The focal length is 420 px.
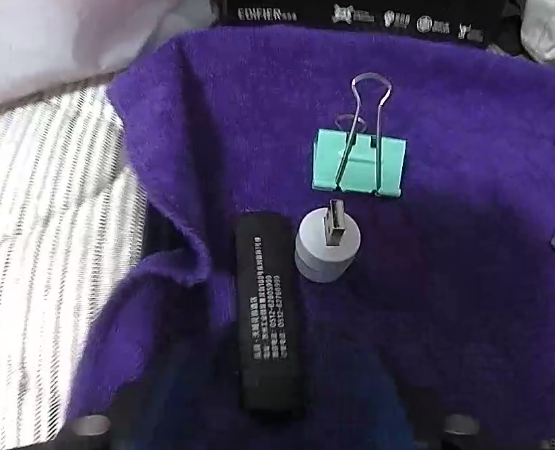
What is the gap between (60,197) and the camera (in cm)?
18.3

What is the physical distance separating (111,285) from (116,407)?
0.087 metres

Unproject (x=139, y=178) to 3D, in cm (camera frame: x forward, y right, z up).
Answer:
(14.4, -5.0, 1.7)

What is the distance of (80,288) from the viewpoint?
15.9cm

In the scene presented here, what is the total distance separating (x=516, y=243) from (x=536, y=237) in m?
0.016

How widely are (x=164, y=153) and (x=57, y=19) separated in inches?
3.98

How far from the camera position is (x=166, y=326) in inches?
4.71

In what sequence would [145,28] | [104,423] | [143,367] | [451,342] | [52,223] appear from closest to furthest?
[104,423] → [143,367] → [451,342] → [52,223] → [145,28]

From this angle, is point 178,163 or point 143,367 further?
point 178,163

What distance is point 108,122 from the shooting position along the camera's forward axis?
0.211m

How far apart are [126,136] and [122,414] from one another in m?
0.119

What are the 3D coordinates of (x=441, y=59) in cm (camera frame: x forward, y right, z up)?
(21.4, 9.5, 9.7)

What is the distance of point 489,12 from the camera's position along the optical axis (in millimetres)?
252

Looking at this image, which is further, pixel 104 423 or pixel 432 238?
pixel 432 238

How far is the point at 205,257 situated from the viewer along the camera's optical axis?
0.131 m

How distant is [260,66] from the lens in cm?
20.4

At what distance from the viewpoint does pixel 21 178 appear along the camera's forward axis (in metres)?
0.187

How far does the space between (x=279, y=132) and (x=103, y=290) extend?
111mm

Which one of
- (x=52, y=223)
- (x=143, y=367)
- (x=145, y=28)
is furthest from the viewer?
(x=145, y=28)

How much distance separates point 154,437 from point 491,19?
0.333 metres

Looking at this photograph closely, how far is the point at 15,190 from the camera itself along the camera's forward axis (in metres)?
0.183

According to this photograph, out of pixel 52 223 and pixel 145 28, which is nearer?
pixel 52 223

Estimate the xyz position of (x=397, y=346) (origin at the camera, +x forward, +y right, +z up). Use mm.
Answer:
(149, 46, -46)
